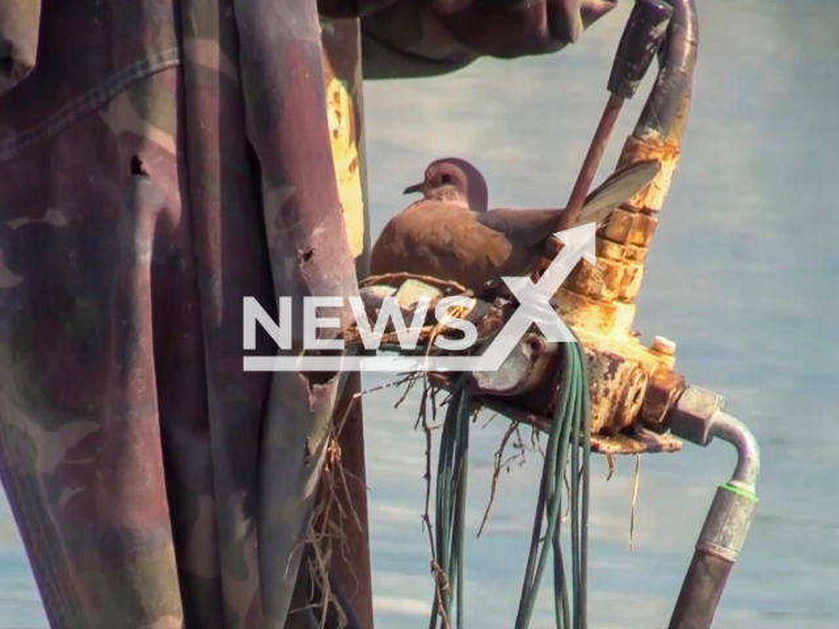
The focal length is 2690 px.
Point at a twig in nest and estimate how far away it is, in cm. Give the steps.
Location: (505, 463)
Edges: (476, 536), (521, 425)
Apparent size = sqrt((521 - 476)^2 + (536 - 425)^2) = 120 px
Actual size ≈ 8.6 cm
Distance = focal length * actual size / apparent size = 2690 * 8.6 / 120 = 192.8 cm
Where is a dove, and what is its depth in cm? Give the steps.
Location: (488, 233)
Edges: (370, 262), (658, 171)
Apparent size = sqrt((658 - 370)^2 + (262 - 171)^2) = 302 px
Actual size ≈ 22.3 cm
Distance = focal length * actual size / apparent size = 2690 * 22.3 / 302 = 198.6 cm
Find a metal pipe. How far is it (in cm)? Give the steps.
Location: (742, 447)
Edges: (721, 410), (754, 490)
Apparent size = sqrt((754 - 721)^2 + (490 - 410)^2) = 87 px
Actual size ≈ 6.0 cm
Distance = focal length * actual size / apparent size = 2690 * 6.0 / 87 = 185.5 cm
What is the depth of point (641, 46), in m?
1.888
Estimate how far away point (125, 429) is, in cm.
184.2
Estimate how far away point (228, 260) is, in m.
1.854
